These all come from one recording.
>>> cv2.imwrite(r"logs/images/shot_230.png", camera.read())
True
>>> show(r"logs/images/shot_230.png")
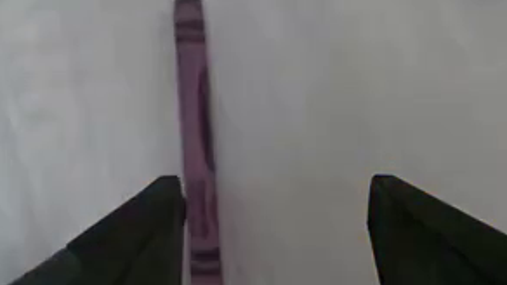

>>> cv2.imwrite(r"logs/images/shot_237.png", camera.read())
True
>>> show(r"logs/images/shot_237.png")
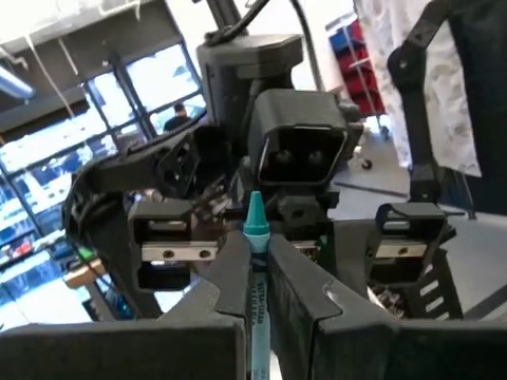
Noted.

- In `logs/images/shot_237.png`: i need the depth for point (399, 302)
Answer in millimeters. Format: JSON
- {"result_mm": 741}
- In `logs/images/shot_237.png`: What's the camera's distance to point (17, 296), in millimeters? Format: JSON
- {"result_mm": 3208}
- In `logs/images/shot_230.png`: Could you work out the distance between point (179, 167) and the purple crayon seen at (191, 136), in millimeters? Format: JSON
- {"result_mm": 9}
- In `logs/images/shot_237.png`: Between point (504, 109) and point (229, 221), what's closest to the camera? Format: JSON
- {"result": "point (229, 221)"}
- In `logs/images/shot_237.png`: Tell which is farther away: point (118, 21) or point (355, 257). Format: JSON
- {"result": "point (118, 21)"}
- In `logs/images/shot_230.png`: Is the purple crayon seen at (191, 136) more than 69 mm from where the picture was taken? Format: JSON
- {"result": true}
